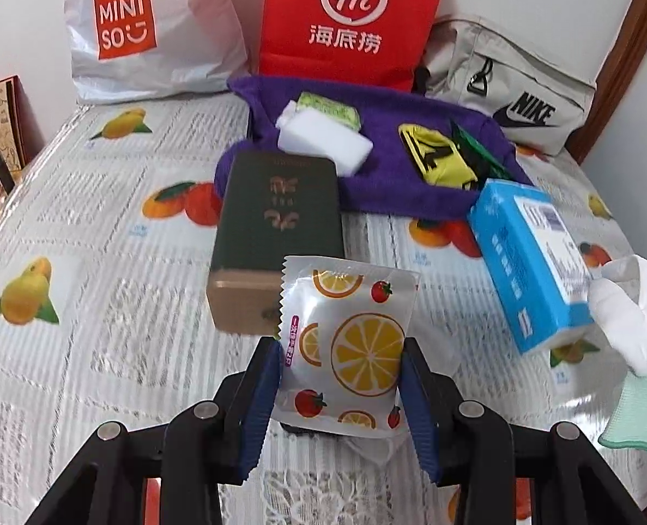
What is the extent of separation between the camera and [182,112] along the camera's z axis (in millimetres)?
365

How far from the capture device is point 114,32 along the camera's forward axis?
26.4cm

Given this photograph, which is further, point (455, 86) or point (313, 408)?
point (455, 86)

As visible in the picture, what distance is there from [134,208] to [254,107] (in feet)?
0.53

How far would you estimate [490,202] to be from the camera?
283 mm

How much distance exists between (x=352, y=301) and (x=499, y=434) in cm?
6.4

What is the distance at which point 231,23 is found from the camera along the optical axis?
34.5 centimetres

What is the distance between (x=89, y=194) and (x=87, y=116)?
0.591 feet

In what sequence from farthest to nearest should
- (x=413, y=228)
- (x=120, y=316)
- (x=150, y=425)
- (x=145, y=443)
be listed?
1. (x=413, y=228)
2. (x=120, y=316)
3. (x=150, y=425)
4. (x=145, y=443)

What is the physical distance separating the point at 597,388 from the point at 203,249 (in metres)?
0.39

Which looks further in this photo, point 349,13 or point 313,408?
point 349,13

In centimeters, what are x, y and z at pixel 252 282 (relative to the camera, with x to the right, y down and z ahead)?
(-3.8, 1.1, 17.6)

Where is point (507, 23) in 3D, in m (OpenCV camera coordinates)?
(0.337, -0.448, 0.433)

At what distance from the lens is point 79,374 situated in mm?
175

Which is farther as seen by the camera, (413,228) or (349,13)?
(349,13)

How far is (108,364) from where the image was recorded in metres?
0.18

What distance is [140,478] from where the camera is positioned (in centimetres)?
6.2

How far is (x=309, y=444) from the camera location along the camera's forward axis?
0.602 feet

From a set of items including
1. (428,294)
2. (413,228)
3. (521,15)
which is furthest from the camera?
(521,15)

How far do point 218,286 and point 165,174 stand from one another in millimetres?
188

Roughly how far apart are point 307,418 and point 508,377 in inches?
7.75

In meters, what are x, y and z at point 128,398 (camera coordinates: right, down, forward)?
(-0.126, 0.087, 0.176)

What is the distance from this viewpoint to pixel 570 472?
0.05 metres
